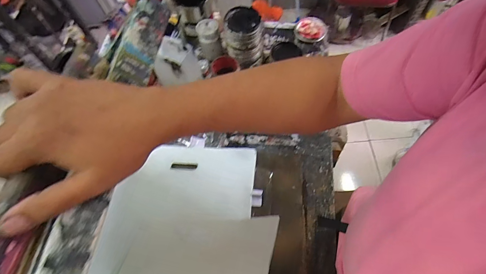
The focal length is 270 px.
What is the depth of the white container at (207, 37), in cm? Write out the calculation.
Endpoints: (205, 18), (214, 60)
Real size ≈ 12.6 cm
Apparent size = sqrt((214 - 205)^2 + (60 - 18)^2) = 43 px
Distance = focal length * real size / apparent size = 270 * 12.6 / 43 = 79.1 cm
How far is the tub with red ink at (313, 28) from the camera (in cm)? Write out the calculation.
Endpoints: (294, 30), (327, 30)
Real size ≈ 11.4 cm
Apparent size = 327 - 294 = 33 px
Distance = focal length * real size / apparent size = 270 * 11.4 / 33 = 93.3 cm
